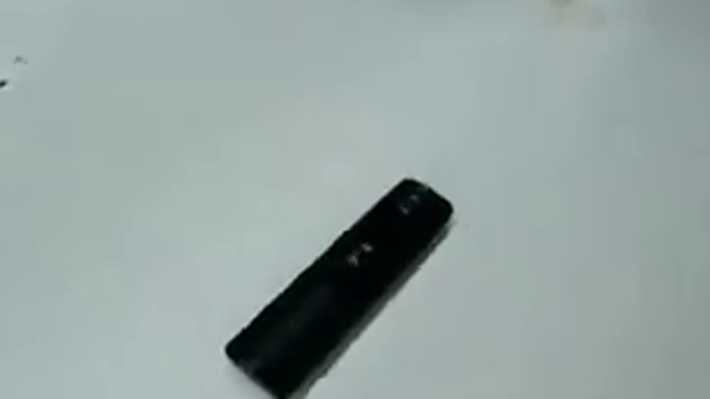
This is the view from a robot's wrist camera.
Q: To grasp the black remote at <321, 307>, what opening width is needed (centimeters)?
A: Around 3.7 centimeters across.
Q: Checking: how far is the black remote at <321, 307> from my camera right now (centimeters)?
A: That's 23.1 centimeters.
